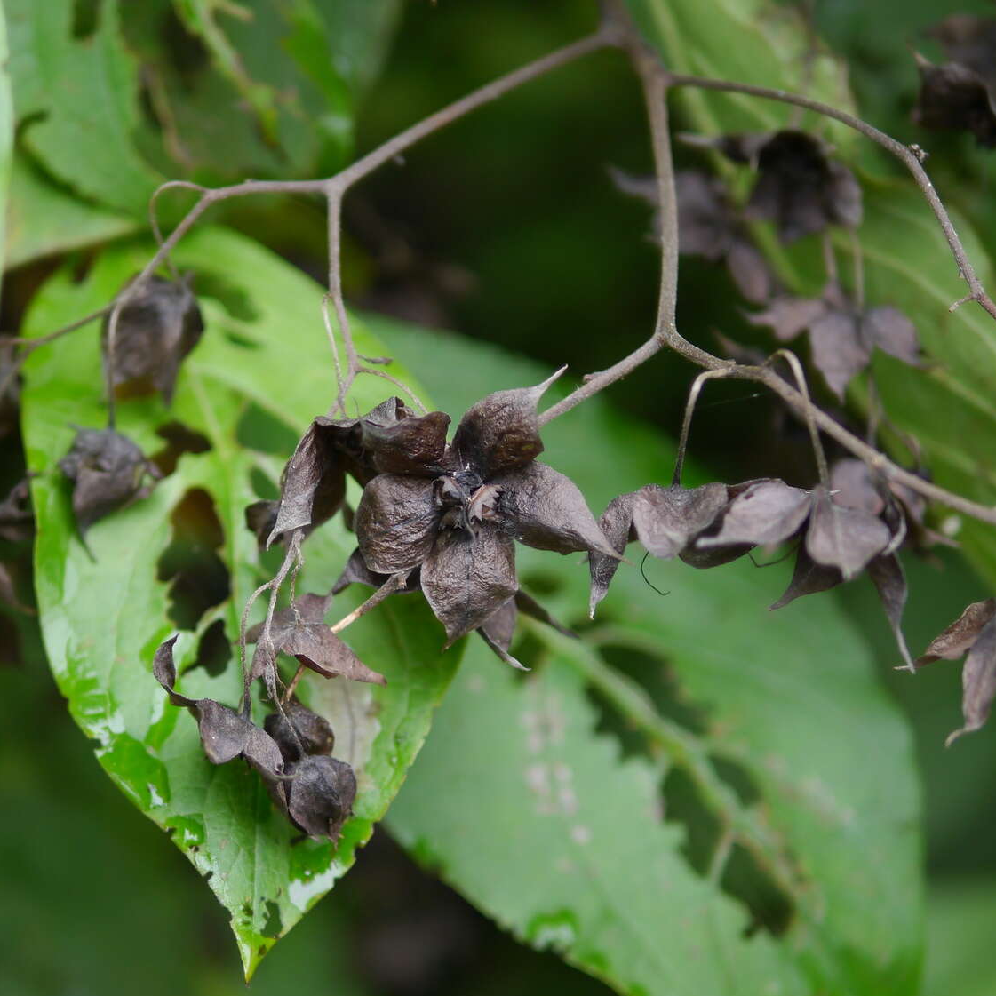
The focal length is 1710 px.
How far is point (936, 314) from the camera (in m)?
0.170
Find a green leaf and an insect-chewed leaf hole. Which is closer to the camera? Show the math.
Green leaf: pixel (712, 743), depth ≈ 18.1 cm
Insect-chewed leaf hole: pixel (193, 561), depth ≈ 15.5 cm
Depths: 15.5 < 18.1
Closer to the camera: insect-chewed leaf hole
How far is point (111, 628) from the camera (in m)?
0.146
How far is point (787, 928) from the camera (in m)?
0.172
